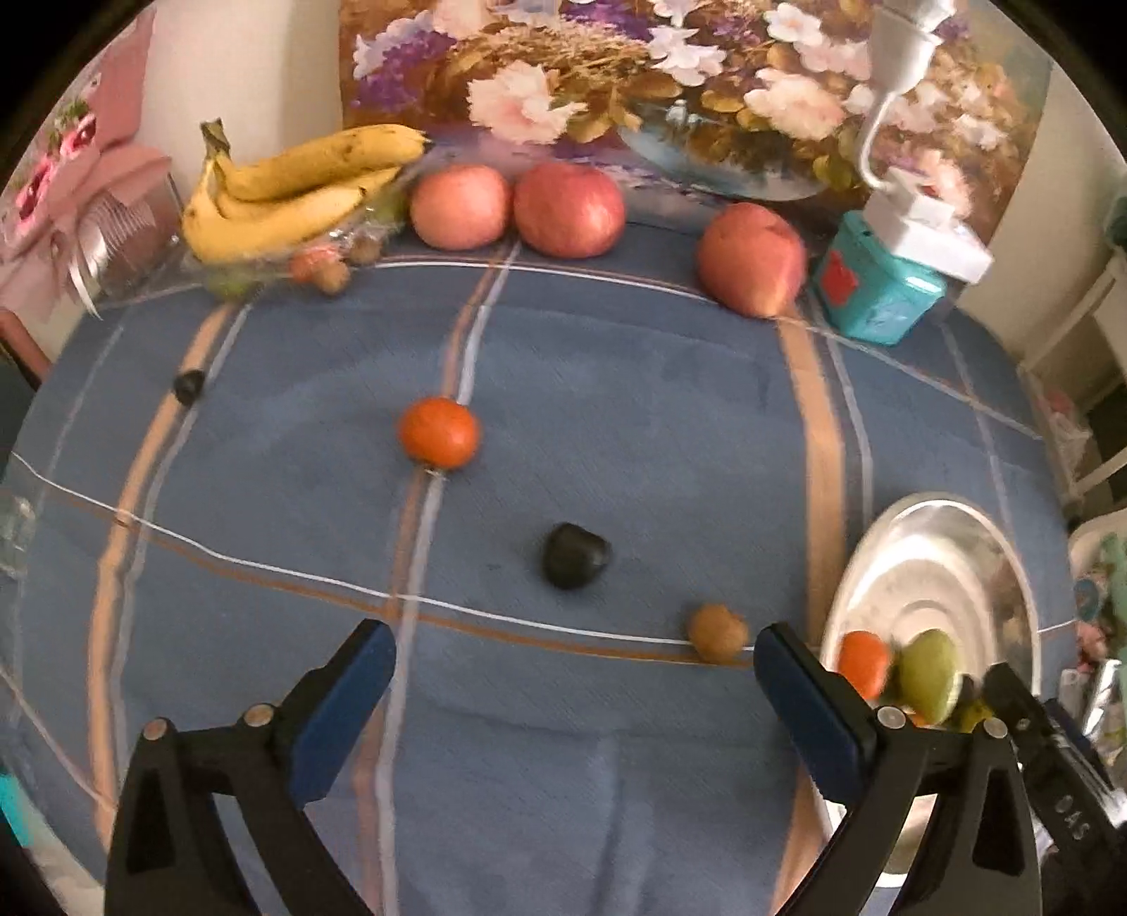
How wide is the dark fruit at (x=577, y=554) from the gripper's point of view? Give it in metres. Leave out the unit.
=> 0.026
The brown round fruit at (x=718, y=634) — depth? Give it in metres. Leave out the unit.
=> 0.169
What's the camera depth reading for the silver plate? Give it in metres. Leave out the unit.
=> 0.206
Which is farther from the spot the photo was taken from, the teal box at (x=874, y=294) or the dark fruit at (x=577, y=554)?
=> teal box
